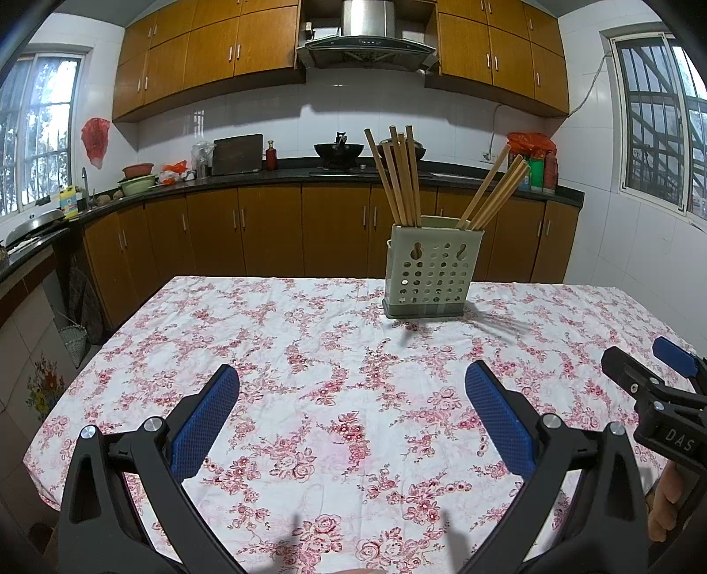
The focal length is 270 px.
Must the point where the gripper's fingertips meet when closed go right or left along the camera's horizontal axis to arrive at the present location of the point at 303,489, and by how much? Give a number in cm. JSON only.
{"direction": "left", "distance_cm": 4.0}

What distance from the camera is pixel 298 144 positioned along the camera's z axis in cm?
181.5

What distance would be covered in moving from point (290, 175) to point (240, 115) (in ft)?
2.977

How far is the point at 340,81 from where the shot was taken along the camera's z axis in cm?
160.5

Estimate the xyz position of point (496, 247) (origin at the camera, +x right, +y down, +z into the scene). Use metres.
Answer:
(0.928, -0.250, 1.577)

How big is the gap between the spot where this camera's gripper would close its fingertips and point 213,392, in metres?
0.068

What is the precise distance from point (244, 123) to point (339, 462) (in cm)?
224.0

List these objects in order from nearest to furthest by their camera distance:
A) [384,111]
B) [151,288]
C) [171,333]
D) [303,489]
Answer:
[303,489], [171,333], [151,288], [384,111]

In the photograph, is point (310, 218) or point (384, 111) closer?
point (310, 218)

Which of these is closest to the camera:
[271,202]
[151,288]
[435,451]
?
[435,451]

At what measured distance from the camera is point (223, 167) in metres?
1.794

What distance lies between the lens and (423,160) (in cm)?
186.4

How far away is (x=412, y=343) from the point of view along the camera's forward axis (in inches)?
14.10

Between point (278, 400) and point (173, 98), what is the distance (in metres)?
2.270

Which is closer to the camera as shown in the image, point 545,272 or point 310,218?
point 310,218

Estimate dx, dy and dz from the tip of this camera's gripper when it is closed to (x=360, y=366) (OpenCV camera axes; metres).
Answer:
(0.010, 0.061, 0.187)

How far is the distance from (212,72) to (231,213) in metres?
1.059

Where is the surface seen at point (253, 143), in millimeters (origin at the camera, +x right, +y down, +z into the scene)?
(-750, -1081, 1762)

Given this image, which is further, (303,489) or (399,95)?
(399,95)

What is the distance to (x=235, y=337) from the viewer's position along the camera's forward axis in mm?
354

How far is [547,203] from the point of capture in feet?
4.680

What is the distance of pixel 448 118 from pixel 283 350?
212.0cm

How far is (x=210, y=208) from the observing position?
4.768ft

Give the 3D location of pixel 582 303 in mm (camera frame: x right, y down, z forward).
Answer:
(531, 38, 463)

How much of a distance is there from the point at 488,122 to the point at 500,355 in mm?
2170

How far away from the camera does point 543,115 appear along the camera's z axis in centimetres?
153.8

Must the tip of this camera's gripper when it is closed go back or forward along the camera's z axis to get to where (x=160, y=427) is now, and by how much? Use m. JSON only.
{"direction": "back", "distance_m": 0.069}
